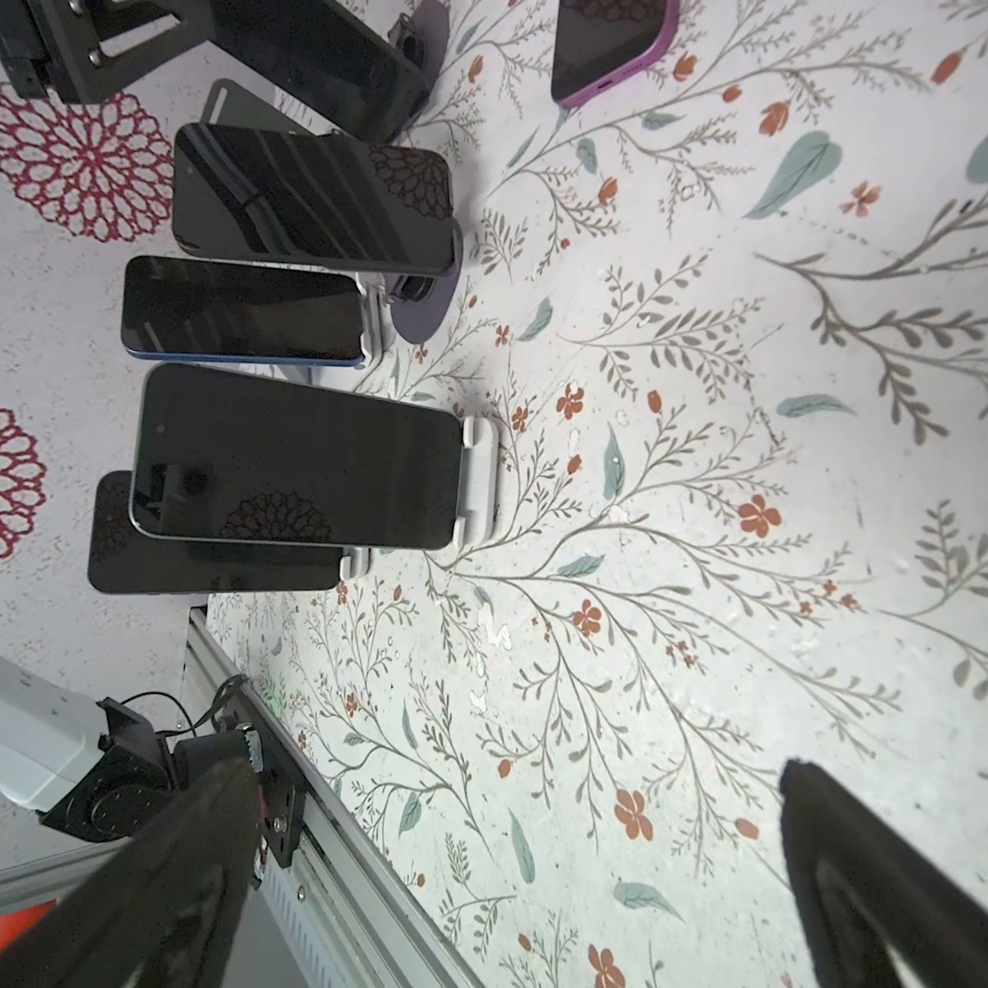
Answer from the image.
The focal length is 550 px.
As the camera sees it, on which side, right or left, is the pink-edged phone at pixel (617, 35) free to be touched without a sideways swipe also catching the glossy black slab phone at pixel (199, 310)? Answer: right
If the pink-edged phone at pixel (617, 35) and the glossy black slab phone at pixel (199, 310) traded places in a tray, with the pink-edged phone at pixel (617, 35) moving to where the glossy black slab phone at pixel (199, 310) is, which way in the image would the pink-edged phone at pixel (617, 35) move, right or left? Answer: left
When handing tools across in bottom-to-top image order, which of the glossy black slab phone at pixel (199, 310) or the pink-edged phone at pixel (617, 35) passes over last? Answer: the pink-edged phone
